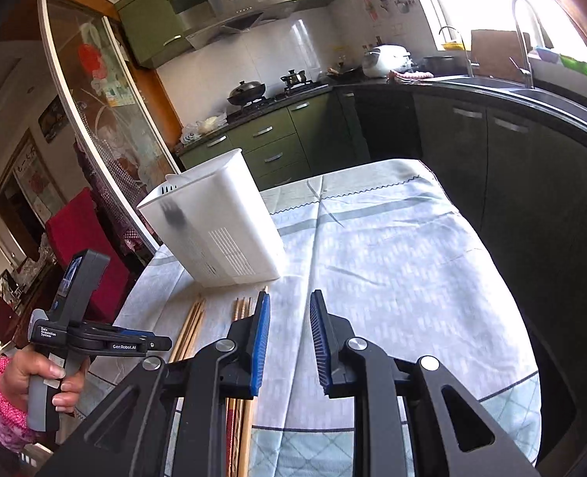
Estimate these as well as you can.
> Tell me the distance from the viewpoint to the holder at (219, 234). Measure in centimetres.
25.9 cm.
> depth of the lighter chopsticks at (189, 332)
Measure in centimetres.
27.6 cm.
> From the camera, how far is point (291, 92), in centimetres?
166.3 cm.
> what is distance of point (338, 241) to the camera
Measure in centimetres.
31.7 cm.
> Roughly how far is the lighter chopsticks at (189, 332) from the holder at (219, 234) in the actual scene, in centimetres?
13.8 cm.
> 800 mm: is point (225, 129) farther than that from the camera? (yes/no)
Yes.
